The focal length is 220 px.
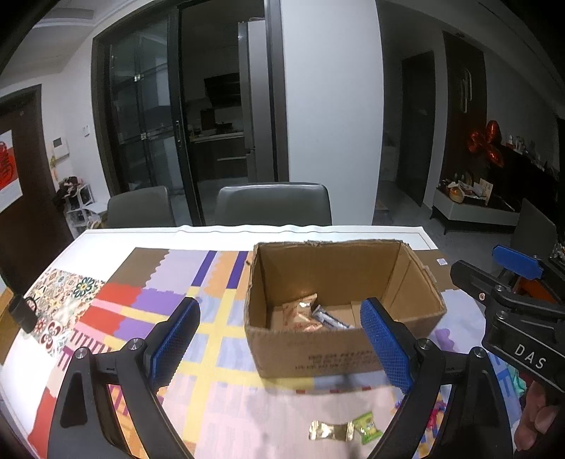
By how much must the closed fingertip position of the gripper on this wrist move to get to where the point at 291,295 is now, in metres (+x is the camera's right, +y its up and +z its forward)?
(0.020, -0.062, 0.241)

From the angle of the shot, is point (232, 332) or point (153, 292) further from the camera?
point (153, 292)

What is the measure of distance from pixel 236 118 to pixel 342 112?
253.4 cm

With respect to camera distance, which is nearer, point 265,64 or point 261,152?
point 265,64

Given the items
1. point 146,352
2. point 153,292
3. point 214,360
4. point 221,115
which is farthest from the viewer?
point 221,115

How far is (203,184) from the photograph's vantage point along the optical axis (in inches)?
126.03

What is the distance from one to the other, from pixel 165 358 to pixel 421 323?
24.2 centimetres

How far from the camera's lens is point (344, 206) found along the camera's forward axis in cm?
141.8

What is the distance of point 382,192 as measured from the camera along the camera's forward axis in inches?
110.62

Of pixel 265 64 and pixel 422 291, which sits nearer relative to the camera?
pixel 422 291

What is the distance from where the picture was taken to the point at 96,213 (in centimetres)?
141.0

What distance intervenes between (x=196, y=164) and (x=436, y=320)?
11.910ft

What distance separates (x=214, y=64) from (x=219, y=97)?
23.55 inches

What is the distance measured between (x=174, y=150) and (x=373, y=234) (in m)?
1.477

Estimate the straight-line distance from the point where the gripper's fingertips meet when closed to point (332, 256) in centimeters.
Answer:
20.6

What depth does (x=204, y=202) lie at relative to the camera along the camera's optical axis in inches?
102.66

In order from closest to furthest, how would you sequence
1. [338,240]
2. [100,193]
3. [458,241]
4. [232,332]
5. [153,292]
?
[232,332], [153,292], [338,240], [100,193], [458,241]

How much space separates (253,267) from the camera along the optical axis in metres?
0.276

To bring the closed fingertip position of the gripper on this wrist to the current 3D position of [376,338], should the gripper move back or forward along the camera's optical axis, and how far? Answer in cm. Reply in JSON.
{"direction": "back", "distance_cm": 4.1}

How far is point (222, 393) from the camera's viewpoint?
25.8 cm

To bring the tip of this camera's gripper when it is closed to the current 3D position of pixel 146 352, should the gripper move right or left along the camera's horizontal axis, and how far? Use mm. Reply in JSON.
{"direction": "left", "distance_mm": 51}

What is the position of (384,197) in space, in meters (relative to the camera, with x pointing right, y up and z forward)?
(1.415, 0.580, 2.658)

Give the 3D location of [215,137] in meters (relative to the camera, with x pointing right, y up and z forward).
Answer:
(-0.983, 1.582, 2.975)

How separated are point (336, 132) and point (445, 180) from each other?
1.605 m

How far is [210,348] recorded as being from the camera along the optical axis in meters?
0.326

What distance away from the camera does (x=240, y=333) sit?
35.3cm

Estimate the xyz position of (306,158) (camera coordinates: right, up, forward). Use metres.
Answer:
(0.164, 0.500, 1.258)
